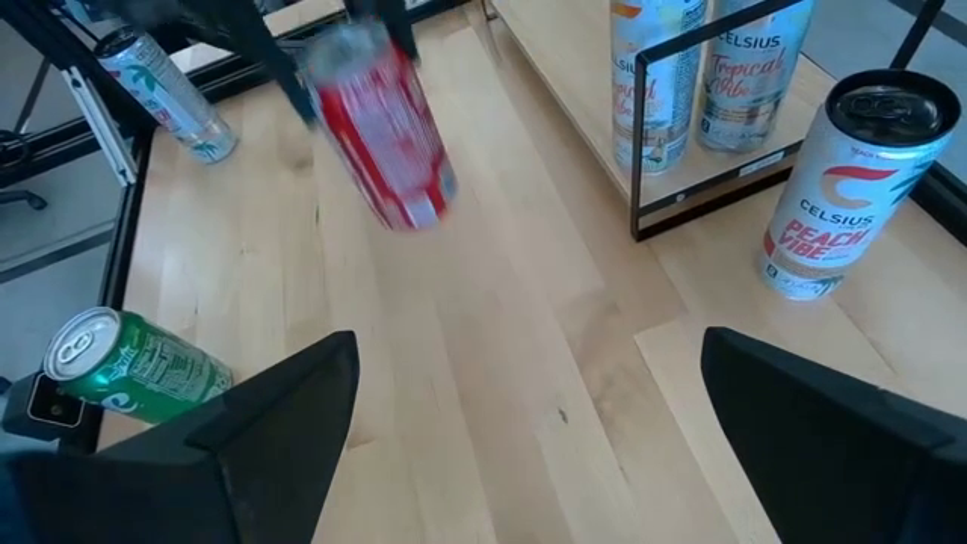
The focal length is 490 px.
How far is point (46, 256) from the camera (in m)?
0.597
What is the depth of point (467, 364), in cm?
39.3
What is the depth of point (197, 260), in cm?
53.1
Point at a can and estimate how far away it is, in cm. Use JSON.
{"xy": [887, 115], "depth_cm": 23.9}
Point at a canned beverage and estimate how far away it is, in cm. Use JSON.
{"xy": [132, 58], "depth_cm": 49.4}
